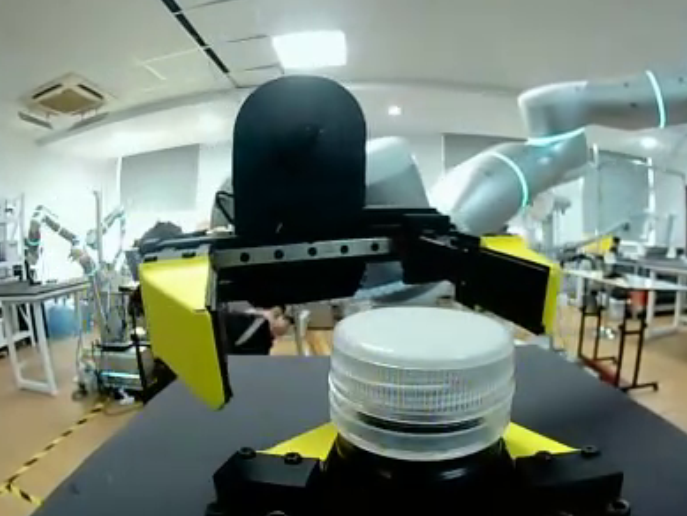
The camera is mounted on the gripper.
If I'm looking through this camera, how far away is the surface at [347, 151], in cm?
Around 17.1 cm
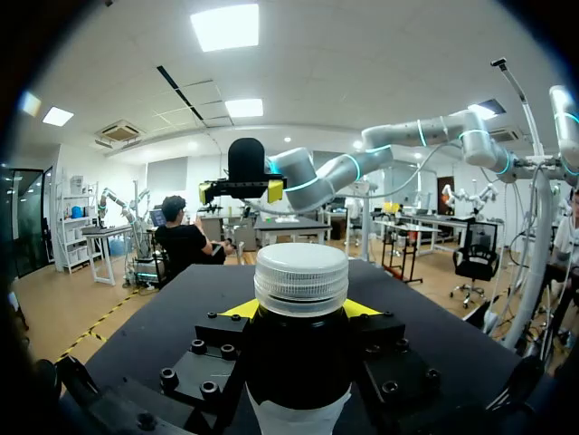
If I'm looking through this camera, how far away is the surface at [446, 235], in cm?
Around 438.4 cm
